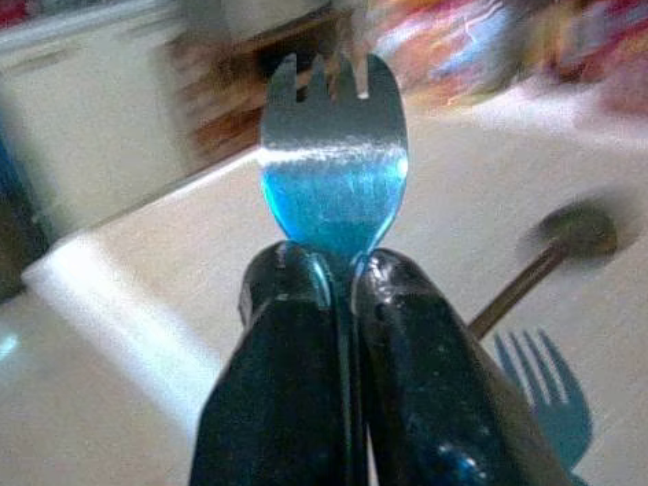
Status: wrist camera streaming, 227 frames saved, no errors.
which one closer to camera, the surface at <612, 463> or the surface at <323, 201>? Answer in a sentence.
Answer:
The surface at <323, 201> is closest.
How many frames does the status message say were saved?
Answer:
It says 227 frames were saved.
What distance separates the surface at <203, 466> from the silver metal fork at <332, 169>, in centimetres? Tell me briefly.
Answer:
Looks like 6.3 cm.
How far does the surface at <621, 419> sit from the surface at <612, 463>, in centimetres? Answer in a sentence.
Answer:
It comes to 2.0 cm.
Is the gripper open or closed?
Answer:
The gripper is closed, with its fingers pinched around a utensil's handle.
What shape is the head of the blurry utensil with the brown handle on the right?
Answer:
It looks roughly round or oval.
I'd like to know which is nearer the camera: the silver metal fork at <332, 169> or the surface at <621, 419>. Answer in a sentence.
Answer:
The silver metal fork at <332, 169> is closer.
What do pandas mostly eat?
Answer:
Bamboo
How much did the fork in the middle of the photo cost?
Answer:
I can't tell its price from a photo.
